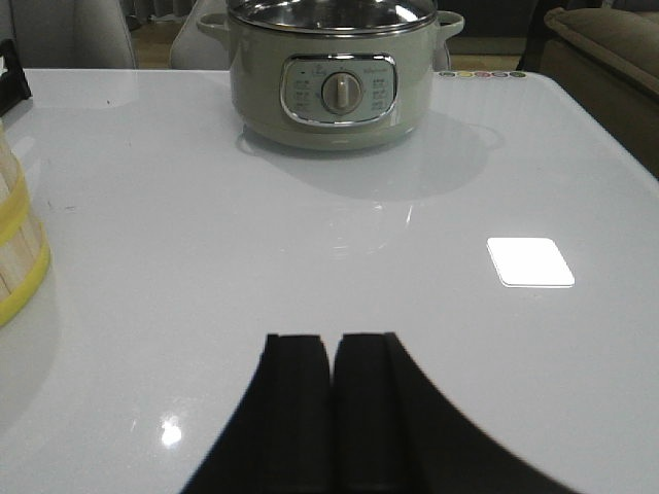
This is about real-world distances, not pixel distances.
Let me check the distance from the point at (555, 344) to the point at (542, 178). 24.7 cm.
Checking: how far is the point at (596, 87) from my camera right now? 129.5 cm.
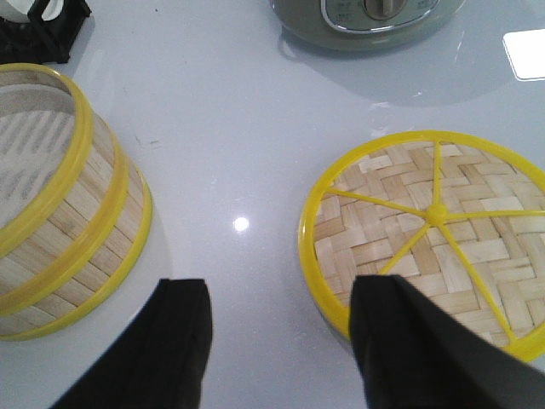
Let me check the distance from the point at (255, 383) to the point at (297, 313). 6.3 cm.
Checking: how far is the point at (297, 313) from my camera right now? 35.0 cm.
